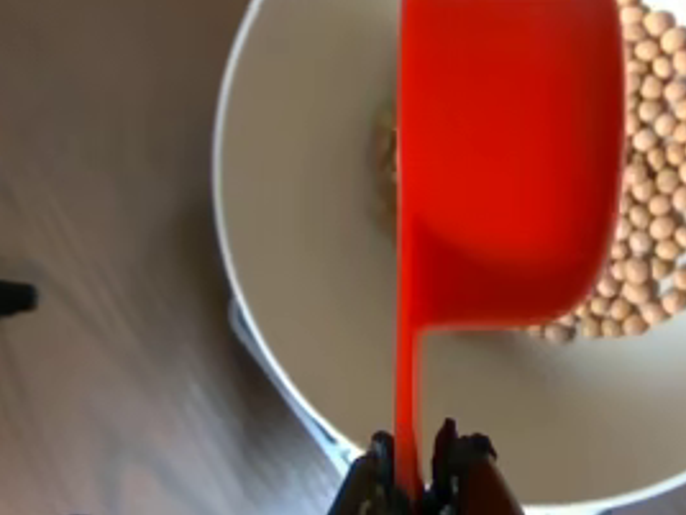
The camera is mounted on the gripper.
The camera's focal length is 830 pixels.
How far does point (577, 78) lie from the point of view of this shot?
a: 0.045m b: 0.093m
b
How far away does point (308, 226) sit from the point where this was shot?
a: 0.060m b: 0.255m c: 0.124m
b
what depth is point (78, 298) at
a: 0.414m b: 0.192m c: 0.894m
a
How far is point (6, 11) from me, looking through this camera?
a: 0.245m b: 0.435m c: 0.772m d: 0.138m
b
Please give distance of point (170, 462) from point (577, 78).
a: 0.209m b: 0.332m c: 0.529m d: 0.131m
b
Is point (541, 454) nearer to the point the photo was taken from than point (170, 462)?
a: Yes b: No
a
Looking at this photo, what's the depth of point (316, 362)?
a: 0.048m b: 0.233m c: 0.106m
b
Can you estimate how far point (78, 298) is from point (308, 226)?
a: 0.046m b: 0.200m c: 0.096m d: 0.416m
b
